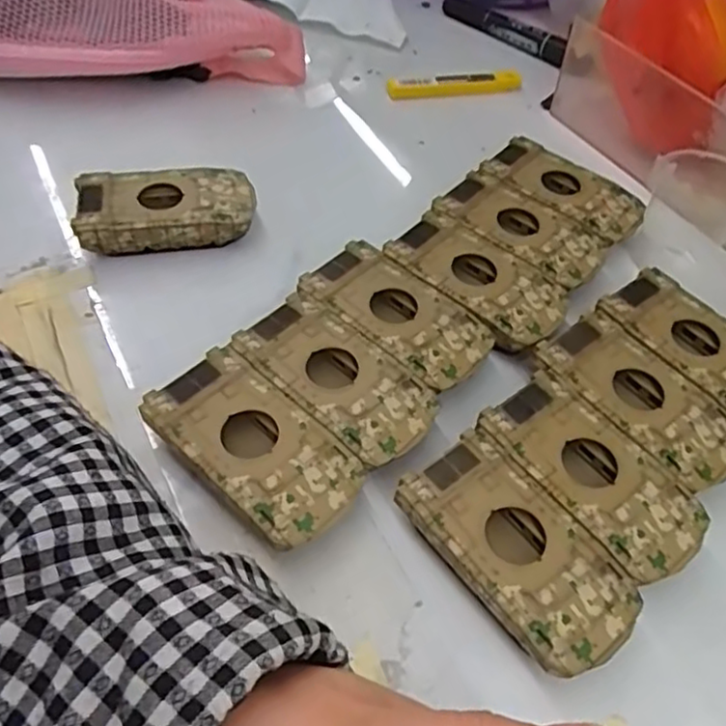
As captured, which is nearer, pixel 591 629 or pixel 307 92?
pixel 591 629

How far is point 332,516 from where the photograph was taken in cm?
27.3

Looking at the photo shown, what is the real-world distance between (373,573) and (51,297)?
223 mm

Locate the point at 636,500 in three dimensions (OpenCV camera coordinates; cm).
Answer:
(11.4, 5.7, 28.1)

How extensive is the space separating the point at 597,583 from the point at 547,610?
24mm

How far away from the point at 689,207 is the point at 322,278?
0.767 feet

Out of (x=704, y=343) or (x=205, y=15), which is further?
(x=205, y=15)

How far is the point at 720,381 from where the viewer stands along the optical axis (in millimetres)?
324

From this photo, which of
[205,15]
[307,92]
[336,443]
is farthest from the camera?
[307,92]

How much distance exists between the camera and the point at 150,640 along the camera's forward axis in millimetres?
166

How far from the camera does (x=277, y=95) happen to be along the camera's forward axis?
53.4cm

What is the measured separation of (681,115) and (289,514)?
382 millimetres

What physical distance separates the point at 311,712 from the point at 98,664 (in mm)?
53

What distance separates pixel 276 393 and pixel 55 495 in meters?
0.114

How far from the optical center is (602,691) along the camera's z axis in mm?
255

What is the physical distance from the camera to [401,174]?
2.335 ft

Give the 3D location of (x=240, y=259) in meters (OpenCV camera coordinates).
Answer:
(-0.070, -0.059, 0.387)

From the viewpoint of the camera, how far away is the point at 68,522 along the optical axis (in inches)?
7.98

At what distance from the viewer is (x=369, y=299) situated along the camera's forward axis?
346 millimetres

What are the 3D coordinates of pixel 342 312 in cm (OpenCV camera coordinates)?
(-1.0, -2.5, 33.6)

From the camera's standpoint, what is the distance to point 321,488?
0.277 m

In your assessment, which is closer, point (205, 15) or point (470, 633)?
point (470, 633)

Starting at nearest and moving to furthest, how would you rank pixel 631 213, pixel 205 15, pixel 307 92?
pixel 631 213, pixel 205 15, pixel 307 92
